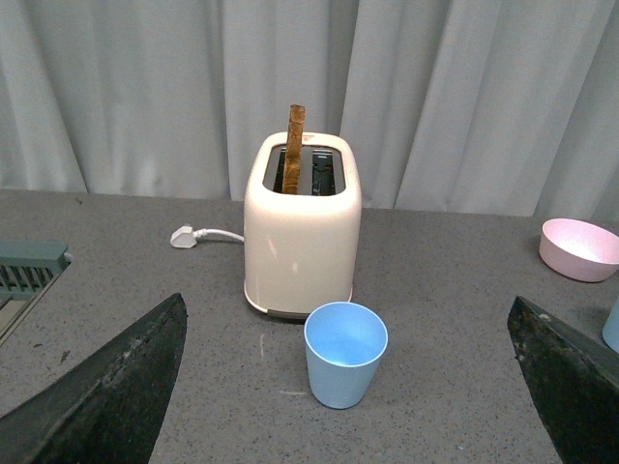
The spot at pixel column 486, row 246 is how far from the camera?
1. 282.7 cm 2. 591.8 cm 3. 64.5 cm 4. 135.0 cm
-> 3
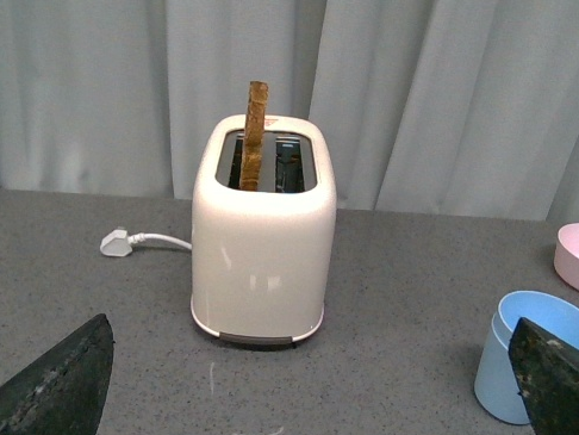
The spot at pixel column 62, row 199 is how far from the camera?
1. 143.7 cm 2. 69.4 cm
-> 2
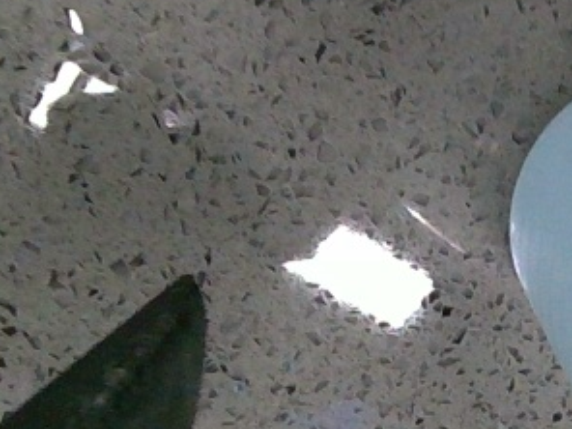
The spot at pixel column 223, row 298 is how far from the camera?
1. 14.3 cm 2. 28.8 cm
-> 1
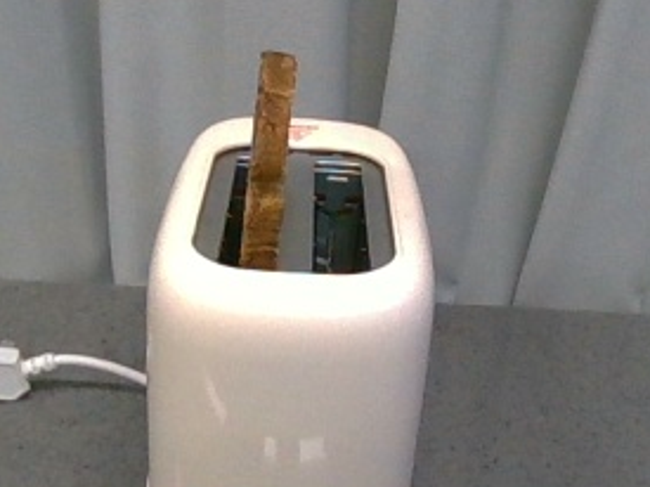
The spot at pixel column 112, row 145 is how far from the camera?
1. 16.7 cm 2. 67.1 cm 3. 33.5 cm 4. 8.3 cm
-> 2
